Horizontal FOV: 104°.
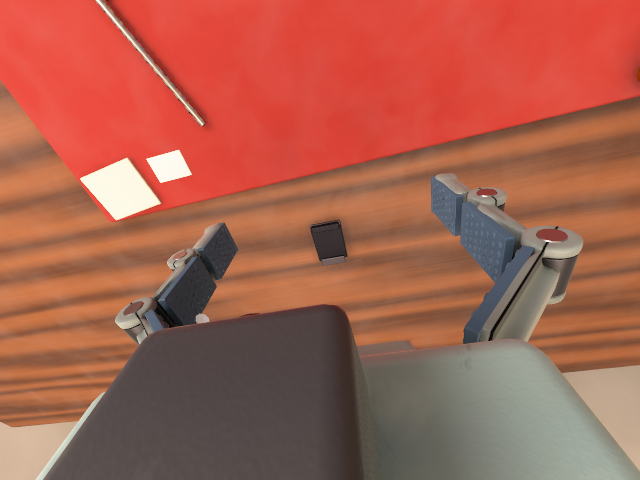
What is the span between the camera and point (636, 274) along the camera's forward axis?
29.8cm

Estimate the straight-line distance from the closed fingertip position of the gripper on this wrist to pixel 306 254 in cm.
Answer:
13.1

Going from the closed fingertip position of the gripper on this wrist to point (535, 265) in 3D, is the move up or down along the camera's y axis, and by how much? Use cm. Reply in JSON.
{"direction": "down", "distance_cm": 2.4}

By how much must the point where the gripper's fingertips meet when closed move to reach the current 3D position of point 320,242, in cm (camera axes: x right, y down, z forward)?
(-0.3, 1.9, 10.8)

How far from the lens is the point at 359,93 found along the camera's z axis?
20.3 centimetres

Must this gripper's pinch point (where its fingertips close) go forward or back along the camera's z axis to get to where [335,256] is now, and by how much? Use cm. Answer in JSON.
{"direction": "forward", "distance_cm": 11.8}

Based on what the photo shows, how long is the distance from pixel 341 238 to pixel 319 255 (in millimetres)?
34

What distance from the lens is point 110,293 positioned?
1.118ft

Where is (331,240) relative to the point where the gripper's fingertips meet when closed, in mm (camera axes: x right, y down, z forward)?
(9, 17, 107)

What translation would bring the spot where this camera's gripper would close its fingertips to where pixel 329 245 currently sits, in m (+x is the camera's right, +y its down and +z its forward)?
(0.007, 0.022, 0.111)

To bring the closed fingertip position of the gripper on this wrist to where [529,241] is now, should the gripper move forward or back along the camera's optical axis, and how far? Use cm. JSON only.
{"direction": "back", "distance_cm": 8.4}

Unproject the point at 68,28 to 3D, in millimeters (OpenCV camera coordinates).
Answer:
(-186, -157, 187)

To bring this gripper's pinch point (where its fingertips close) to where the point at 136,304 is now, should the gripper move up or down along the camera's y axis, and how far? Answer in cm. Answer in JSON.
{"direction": "down", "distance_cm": 4.5}

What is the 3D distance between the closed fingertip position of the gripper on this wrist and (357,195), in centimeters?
9.6

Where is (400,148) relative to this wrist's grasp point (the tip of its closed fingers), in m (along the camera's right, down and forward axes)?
(0.068, -0.066, 0.053)

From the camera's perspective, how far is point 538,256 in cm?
8.2

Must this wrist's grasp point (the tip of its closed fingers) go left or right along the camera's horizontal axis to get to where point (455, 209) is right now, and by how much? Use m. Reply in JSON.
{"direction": "right", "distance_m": 0.066}

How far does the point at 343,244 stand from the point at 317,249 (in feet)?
0.098

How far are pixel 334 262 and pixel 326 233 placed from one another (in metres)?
0.039

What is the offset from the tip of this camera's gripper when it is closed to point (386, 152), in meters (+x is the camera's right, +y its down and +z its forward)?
(0.056, -0.063, 0.055)
